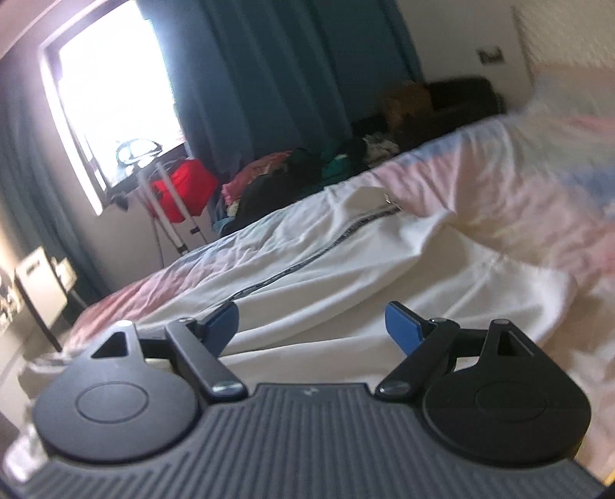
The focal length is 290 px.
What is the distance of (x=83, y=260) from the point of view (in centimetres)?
155.2

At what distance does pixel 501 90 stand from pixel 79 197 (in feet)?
8.641

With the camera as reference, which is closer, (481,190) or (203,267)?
(481,190)

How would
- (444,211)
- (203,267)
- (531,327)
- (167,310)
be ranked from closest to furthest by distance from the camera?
(531,327) < (444,211) < (167,310) < (203,267)

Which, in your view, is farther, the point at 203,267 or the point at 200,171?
the point at 200,171

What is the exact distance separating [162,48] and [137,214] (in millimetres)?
1055

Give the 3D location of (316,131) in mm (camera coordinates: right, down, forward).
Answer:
(26, -641, 1571)

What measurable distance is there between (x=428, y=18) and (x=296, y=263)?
168.4cm

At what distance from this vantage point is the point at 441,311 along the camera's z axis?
11.41 inches

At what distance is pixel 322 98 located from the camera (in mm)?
1507

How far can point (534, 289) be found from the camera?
0.247m

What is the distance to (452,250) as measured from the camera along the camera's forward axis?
0.353 m

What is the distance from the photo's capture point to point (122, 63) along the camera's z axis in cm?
128.6

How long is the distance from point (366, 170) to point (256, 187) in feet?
1.501

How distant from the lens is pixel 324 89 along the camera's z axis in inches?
58.62

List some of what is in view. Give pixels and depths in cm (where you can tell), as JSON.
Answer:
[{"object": "red bag", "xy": [184, 188], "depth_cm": 126.5}, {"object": "bright window", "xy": [115, 96]}]

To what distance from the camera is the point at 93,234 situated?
157.3cm

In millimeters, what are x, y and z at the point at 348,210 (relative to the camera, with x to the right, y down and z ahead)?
(71, -62, 557)
